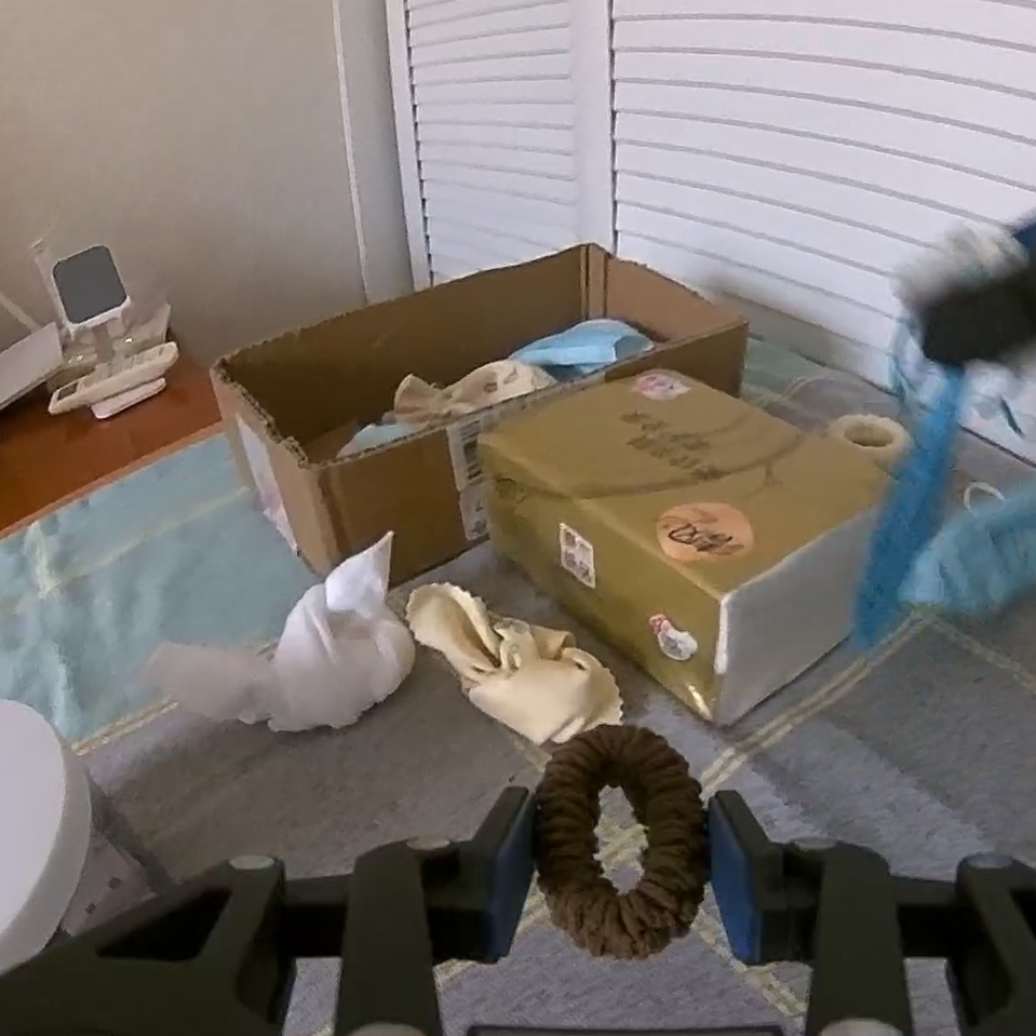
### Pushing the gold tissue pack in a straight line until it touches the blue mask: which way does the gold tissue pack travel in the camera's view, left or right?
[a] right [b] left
[a] right

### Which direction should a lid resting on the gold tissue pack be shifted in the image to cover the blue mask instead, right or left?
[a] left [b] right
[b] right

